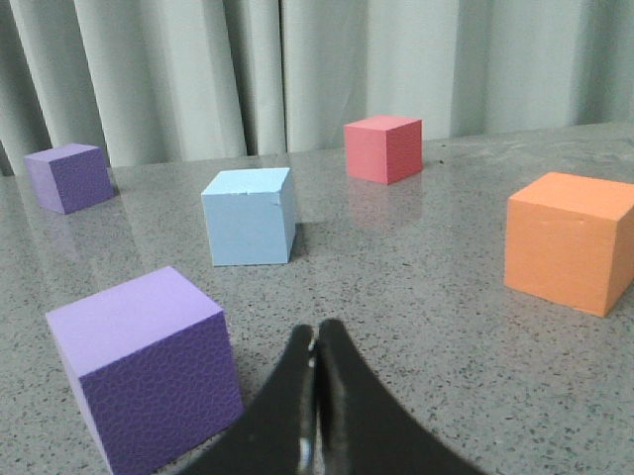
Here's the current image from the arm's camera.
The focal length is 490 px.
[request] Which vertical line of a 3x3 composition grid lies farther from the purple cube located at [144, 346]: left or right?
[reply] right
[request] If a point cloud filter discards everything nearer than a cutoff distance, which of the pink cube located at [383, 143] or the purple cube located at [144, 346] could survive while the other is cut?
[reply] the pink cube
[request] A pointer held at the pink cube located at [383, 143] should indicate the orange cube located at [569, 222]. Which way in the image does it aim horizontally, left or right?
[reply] right
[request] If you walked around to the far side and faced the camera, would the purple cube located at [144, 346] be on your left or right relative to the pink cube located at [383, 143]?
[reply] right
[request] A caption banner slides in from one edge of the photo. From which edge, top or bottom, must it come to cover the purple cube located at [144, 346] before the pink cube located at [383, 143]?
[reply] bottom
